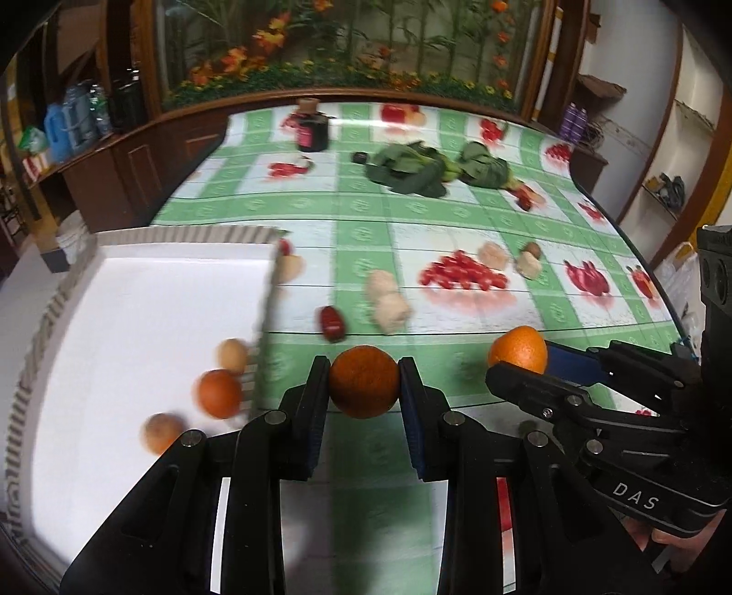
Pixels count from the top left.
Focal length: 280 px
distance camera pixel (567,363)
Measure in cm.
13.0 cm
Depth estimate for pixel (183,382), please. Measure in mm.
163 mm
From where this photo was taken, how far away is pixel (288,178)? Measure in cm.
35.6 cm
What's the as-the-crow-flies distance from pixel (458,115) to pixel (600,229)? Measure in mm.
363 mm
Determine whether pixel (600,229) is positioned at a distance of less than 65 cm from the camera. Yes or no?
yes
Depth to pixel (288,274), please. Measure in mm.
242 mm
